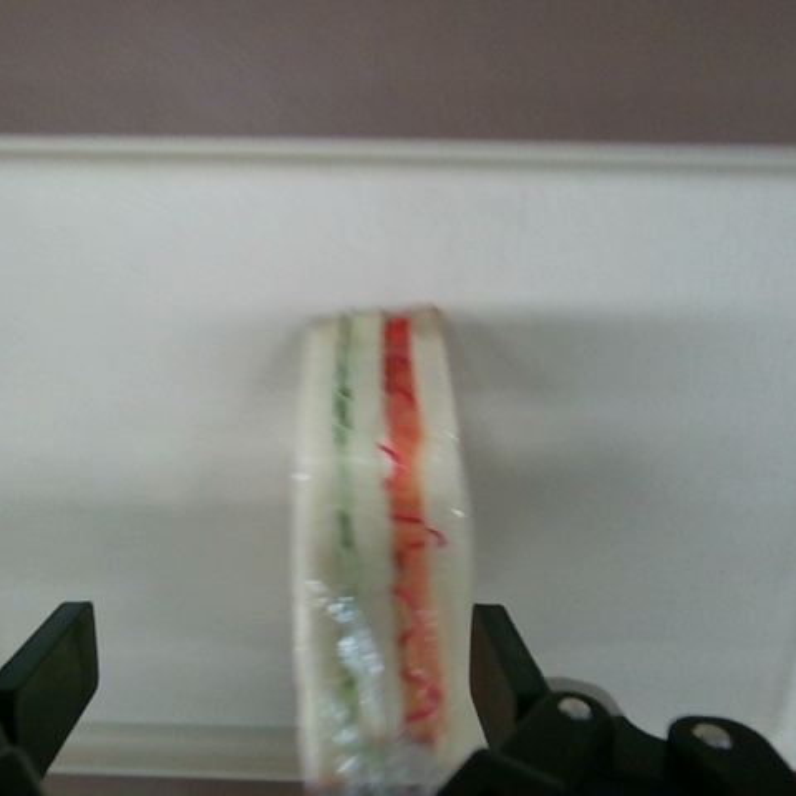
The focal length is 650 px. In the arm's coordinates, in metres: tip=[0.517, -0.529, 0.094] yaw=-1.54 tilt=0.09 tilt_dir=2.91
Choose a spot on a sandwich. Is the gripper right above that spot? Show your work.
Sandwich: at (382, 566)
Where the gripper would land: (295, 568)
Error right in the picture ≈ 0.025 m
Error up in the picture ≈ 0.002 m
Picture right, in the arm's axes = (cos(yaw), sin(yaw)) = (cos(-1.54), sin(-1.54)) = (0.031, -1.000)
Picture up, in the arm's axes = (-sin(yaw), cos(yaw)) = (1.000, 0.031)
Move = error right × picture right + error up × picture up = 0.025 × (0.031, -1.000) + 0.002 × (1.000, 0.031) = (0.003, -0.025) m
Target = tip + move = (0.517, -0.529) + (0.003, -0.025) = (0.520, -0.554) m
Length of the move = √(0.003² + (-0.025)²) = 0.025 m
Lined up (within 0.02 m)? 0.025 ≥ 0.02, so no
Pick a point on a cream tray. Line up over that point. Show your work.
Cream tray: at (101, 332)
Where the gripper would land: (295, 568)
Error right in the picture ≈ -0.077 m
Error up in the picture ≈ 0.058 m
Picture right, in the arm's axes = (cos(yaw), sin(yaw)) = (cos(-1.54), sin(-1.54)) = (0.031, -1.000)
Picture up, in the arm's axes = (-sin(yaw), cos(yaw)) = (1.000, 0.031)
Move = error right × picture right + error up × picture up = -0.077 × (0.031, -1.000) + 0.058 × (1.000, 0.031) = (0.056, 0.079) m
Target = tip + move = (0.517, -0.529) + (0.056, 0.079) = (0.573, -0.450) m
Length of the move = √(0.056² + 0.079²) = 0.097 m
Already lined up (within 0.02 m)? 0.097 ≥ 0.02, so no
